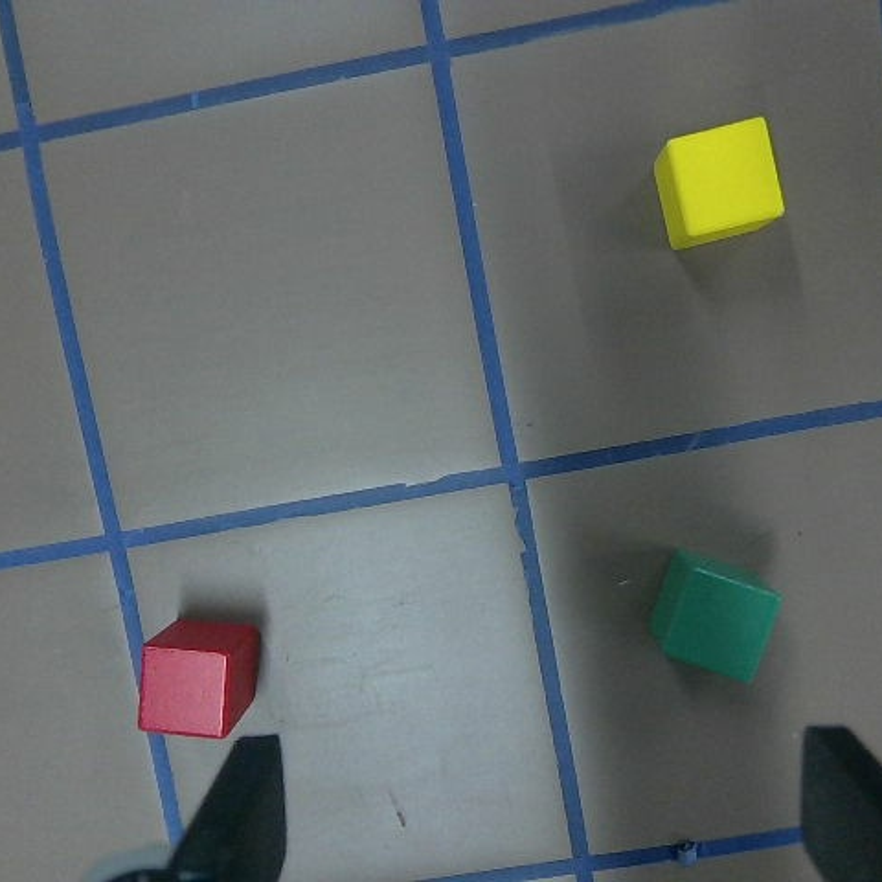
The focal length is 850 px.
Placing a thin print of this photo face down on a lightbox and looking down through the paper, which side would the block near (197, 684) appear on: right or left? right
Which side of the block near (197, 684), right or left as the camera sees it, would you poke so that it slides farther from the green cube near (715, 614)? right
